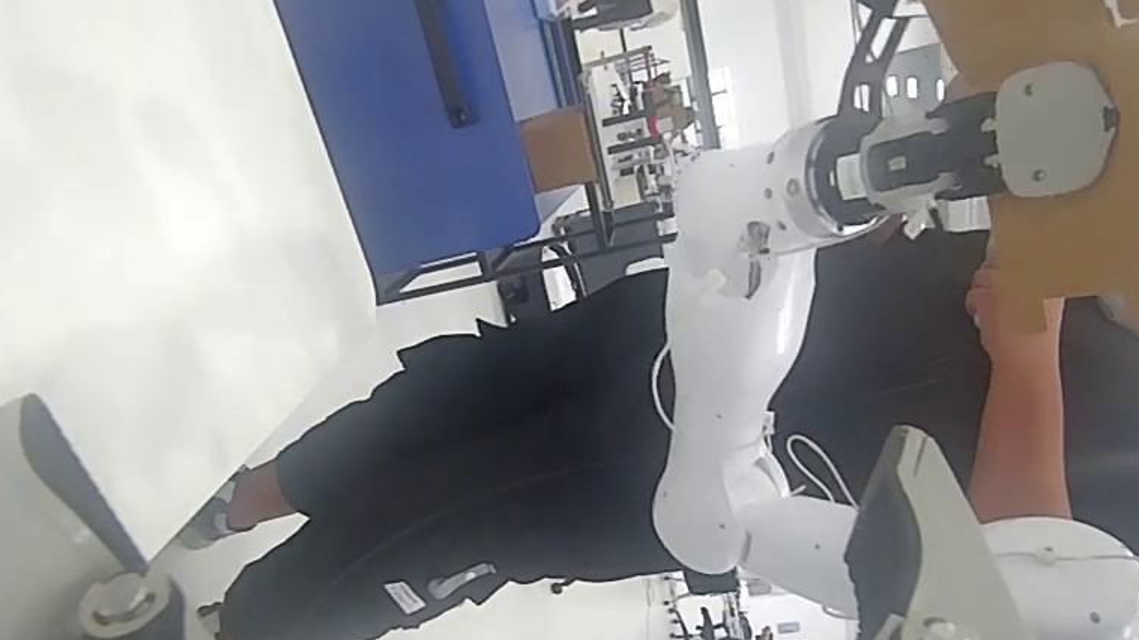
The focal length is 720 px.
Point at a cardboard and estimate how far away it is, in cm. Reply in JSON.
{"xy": [558, 141], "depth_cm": 90.1}
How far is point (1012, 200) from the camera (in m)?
0.359
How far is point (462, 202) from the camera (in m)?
0.796
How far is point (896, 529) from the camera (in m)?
0.105
